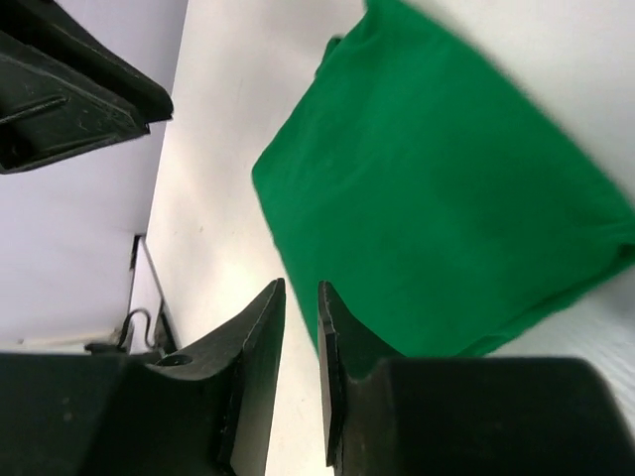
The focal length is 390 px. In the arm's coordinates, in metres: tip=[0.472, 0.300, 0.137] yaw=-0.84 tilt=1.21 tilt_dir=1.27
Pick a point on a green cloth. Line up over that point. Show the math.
Green cloth: pixel (418, 187)
Going straight down, the gripper lands at: (455, 281)
Offset right in the image ≈ -0.023 m
Offset up in the image ≈ 0.054 m
Image right, in the arm's axes = (cos(yaw), sin(yaw)) = (cos(-0.84), sin(-0.84)) = (0.667, -0.745)
Image up, in the arm's axes = (-sin(yaw), cos(yaw)) = (0.745, 0.667)
Move = offset right × image right + offset up × image up = -0.023 × (0.667, -0.745) + 0.054 × (0.745, 0.667) = (0.025, 0.053) m
Target = tip + move = (0.472, 0.300) + (0.025, 0.053) = (0.497, 0.353) m
Distance to move = √(0.025² + 0.053²) = 0.059 m
Lined up before the move (within 0.02 m)? 0.059 ≥ 0.02, so no
